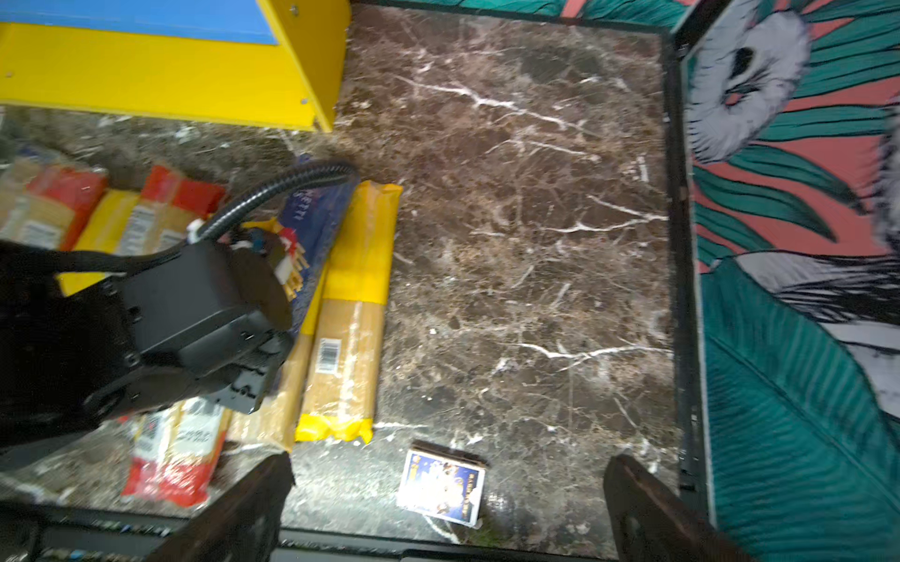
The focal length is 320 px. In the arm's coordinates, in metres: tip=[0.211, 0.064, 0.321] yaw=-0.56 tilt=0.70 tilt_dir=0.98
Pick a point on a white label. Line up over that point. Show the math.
White label: at (329, 346)
Where the gripper would land: (440, 395)
Gap right in the image: about -0.134 m
Gap up in the image: about 0.053 m
Image right, in the arm's axes = (cos(yaw), sin(yaw)) = (cos(-0.56), sin(-0.56)) = (0.847, -0.531)
Image up, in the arm's axes = (-sin(yaw), cos(yaw)) = (0.531, 0.847)
Move = gap right * image right + gap up * image up = -0.134 * (0.847, -0.531) + 0.053 * (0.531, 0.847) = (-0.085, 0.116) m
New position = tip + move = (0.211, 0.064) + (-0.085, 0.116) = (0.126, 0.180) m
Length of the move = sqrt((-0.085)^2 + 0.116^2) = 0.144 m
Lined up already (within 0.02 m)? 0.144 >= 0.02, so no
